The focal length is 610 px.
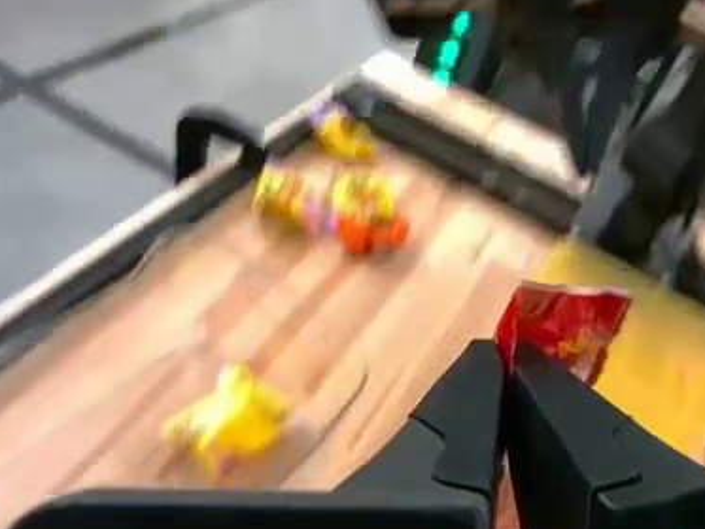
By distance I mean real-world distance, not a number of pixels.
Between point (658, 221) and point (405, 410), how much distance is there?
334mm

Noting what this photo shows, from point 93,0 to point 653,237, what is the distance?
8.414 ft

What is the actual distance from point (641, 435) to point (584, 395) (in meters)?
0.01

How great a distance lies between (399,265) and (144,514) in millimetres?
563

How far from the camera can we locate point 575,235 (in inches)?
25.22

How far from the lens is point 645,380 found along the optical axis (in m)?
0.47

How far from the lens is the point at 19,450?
1.391 ft

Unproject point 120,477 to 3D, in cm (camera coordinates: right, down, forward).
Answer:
(-14.7, 13.7, 42.0)

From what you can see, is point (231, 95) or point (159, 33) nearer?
point (231, 95)

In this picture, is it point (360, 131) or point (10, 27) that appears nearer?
point (360, 131)

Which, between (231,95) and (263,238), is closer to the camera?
(263,238)

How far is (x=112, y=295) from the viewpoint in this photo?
51.7 centimetres

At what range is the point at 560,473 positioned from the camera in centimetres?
6.7

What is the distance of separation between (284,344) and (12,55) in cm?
213.8

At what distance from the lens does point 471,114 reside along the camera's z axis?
79.3 centimetres

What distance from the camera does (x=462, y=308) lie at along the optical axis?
570 mm

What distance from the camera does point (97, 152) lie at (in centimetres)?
195.5

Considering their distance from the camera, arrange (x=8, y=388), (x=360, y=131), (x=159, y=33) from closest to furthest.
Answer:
(x=8, y=388)
(x=360, y=131)
(x=159, y=33)

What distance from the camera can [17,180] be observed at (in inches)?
71.49

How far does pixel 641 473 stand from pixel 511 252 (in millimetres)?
598

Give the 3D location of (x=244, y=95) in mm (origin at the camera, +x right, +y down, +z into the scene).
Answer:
(-380, -613, 2306)

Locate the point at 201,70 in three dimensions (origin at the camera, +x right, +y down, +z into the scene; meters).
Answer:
(-0.546, -0.716, 2.372)

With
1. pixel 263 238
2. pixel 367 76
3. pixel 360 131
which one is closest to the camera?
pixel 263 238
